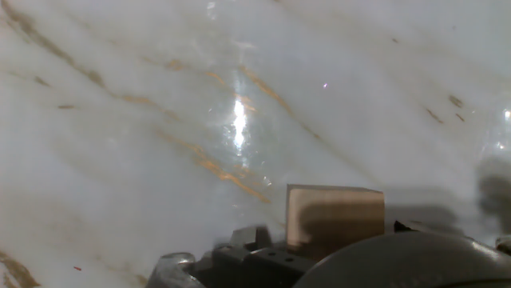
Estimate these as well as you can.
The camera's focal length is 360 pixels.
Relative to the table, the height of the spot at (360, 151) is 0 inches.
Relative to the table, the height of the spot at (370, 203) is 2 inches.
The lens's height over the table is 9 inches.
